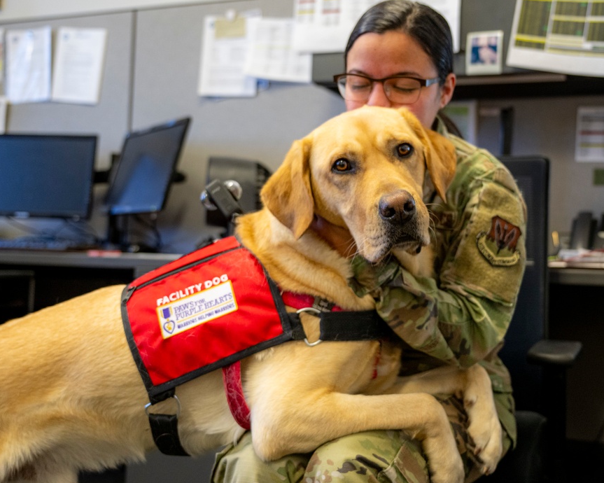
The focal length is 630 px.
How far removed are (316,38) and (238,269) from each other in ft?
4.41

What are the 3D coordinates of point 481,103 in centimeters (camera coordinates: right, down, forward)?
(63, -48, 222)

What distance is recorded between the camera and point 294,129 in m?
2.45

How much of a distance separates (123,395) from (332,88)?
146 centimetres

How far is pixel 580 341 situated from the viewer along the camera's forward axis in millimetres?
2158

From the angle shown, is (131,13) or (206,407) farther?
(131,13)

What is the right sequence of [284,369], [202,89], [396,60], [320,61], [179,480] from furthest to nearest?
[202,89] → [320,61] → [179,480] → [396,60] → [284,369]

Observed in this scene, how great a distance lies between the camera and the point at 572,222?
2110mm

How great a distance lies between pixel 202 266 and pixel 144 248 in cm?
127

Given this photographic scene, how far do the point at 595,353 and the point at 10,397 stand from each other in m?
1.84

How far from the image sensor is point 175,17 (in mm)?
2653

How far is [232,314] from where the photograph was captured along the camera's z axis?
3.43 ft

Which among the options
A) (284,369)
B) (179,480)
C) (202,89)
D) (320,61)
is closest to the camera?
(284,369)

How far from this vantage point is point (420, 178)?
1113 millimetres

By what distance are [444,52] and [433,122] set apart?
0.16 meters

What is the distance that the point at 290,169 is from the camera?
1.09 meters

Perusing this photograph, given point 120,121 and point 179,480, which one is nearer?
point 179,480

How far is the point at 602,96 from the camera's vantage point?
2.08m

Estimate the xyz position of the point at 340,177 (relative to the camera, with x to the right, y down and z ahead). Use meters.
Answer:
(0.07, -0.11, 1.07)

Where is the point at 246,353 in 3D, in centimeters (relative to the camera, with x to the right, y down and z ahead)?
(-9, 18, 103)

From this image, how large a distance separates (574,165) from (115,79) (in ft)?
6.21

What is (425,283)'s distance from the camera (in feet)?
3.55

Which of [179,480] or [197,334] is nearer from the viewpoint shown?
[197,334]
